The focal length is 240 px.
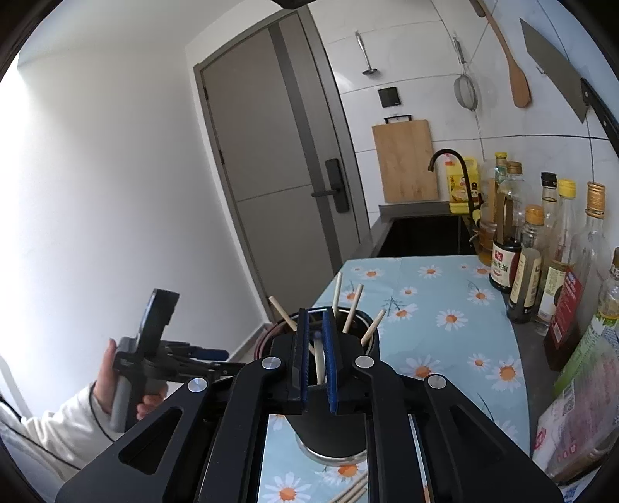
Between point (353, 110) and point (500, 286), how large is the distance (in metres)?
0.950

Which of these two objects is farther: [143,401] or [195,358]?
[195,358]

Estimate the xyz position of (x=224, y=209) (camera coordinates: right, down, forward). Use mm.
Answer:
(-590, -334, 1577)

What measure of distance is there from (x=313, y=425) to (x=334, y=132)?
1.160 metres

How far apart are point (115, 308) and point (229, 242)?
3.029 ft

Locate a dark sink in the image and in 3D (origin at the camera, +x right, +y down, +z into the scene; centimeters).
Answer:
(422, 235), at (49.5, -9.5, 95.8)

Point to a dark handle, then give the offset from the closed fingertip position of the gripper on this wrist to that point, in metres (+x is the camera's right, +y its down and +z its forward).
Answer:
(332,191), offset (0.120, -0.370, 1.046)

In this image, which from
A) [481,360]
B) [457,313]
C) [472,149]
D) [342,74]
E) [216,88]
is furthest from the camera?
[216,88]

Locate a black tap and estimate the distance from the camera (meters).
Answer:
(465, 171), 0.704 meters

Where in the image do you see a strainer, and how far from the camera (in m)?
[464, 90], 0.575 m

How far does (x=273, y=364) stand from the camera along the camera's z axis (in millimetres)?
73

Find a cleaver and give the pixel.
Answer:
(553,65)

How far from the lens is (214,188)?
4.958 ft

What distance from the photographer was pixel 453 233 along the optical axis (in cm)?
88.3

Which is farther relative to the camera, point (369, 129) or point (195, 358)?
point (369, 129)

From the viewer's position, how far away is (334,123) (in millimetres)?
1013

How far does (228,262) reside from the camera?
5.348ft

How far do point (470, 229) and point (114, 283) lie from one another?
1.615 metres

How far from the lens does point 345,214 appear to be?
47.87 inches

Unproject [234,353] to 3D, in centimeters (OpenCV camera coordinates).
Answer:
(-55.3, 71.1, 161.9)

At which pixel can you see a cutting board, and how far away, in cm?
(404, 160), 92.4 cm

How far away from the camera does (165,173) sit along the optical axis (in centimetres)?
118.6

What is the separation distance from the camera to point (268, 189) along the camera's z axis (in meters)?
1.370
